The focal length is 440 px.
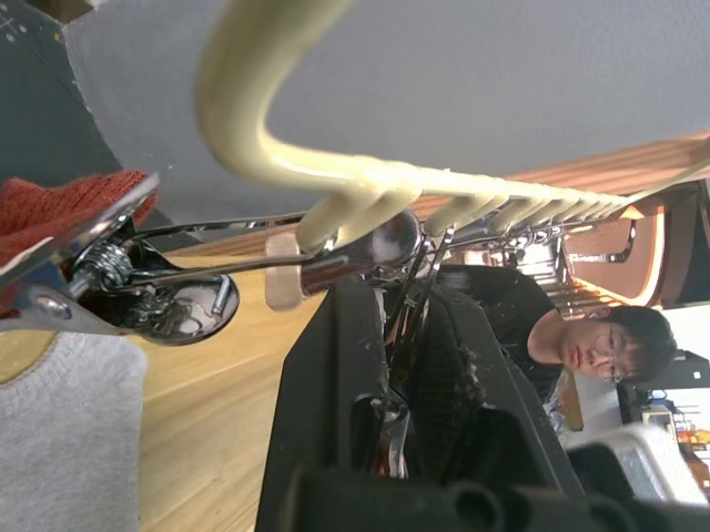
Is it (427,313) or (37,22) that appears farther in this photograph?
(37,22)

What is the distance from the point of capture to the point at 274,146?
0.228 ft

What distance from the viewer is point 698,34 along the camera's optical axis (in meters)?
0.405

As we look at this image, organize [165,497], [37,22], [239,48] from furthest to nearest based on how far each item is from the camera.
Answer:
[37,22] → [165,497] → [239,48]

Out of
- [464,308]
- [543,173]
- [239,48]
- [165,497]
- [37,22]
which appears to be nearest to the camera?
[239,48]

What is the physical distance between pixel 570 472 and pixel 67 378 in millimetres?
300

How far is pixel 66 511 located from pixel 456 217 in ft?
0.954

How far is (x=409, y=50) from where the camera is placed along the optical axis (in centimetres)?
62.0

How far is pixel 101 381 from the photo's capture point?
0.287 m

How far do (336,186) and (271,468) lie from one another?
0.043 meters

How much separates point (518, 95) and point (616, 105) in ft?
0.359

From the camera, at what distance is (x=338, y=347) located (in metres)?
0.068

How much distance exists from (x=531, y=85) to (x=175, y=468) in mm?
533

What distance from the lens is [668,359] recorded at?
0.876m

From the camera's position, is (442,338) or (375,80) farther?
(375,80)

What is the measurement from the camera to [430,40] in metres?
0.594

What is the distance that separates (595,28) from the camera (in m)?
0.455

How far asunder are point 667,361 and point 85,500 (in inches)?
40.09

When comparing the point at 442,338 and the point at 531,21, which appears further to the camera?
the point at 531,21

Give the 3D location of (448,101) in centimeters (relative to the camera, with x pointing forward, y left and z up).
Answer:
(58.7, -12.9, 22.5)

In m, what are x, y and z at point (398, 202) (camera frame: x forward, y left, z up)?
(0.076, -0.008, 0.011)

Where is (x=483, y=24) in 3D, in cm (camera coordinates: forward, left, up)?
(54.6, -16.5, 30.9)

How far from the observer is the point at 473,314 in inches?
3.05
